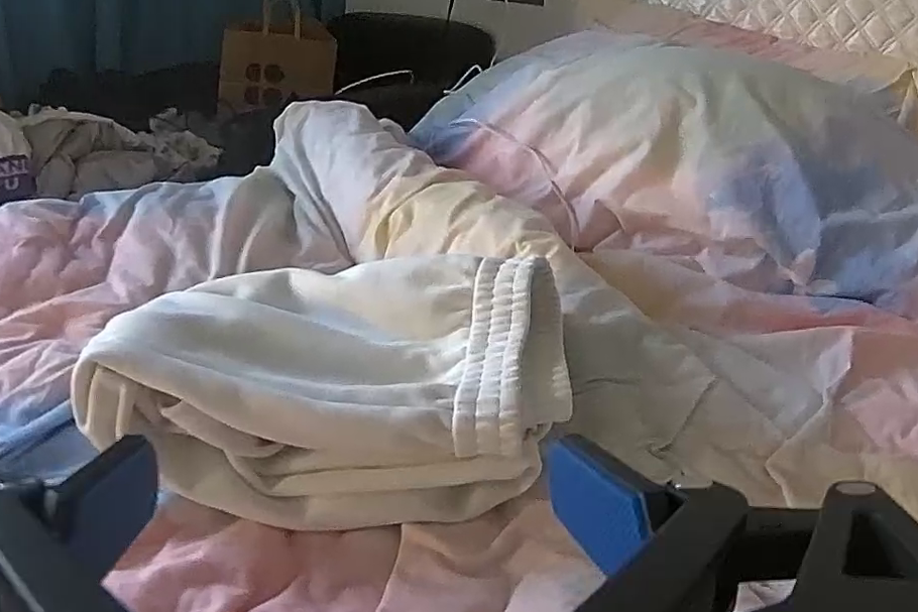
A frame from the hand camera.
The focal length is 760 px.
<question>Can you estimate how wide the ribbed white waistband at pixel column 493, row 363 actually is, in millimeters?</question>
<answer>57 mm</answer>
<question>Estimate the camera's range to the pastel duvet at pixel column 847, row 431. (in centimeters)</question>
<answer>44.6 cm</answer>
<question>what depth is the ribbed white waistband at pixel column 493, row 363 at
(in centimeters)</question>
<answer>42.2 cm</answer>
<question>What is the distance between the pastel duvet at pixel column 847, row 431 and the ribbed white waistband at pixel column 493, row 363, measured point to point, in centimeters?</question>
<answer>27.9 cm</answer>
